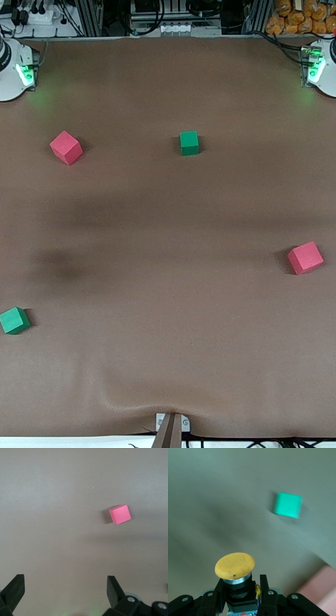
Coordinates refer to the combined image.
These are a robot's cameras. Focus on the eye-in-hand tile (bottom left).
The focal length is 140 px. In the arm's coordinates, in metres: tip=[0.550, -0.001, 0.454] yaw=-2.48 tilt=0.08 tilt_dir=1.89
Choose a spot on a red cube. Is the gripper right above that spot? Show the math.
Red cube: pixel (119, 514)
Spot straight below the gripper: (75, 528)
Gap right in the picture ≈ 0.176 m
Gap up in the picture ≈ 0.058 m
Picture right, in the arm's axes = (cos(yaw), sin(yaw)) = (cos(-2.48), sin(-2.48)) = (-0.789, -0.614)
Picture up, in the arm's axes = (-sin(yaw), cos(yaw)) = (0.614, -0.789)
Move = gap right × picture right + gap up × picture up = 0.176 × (-0.789, -0.614) + 0.058 × (0.614, -0.789) = (-0.103, -0.154) m
Goal = tip + move = (0.550, -0.001) + (-0.103, -0.154) = (0.447, -0.155) m
Length of the move = √((-0.103)² + (-0.154)²) = 0.185 m
Lined up (within 0.02 m)? 0.185 ≥ 0.02, so no
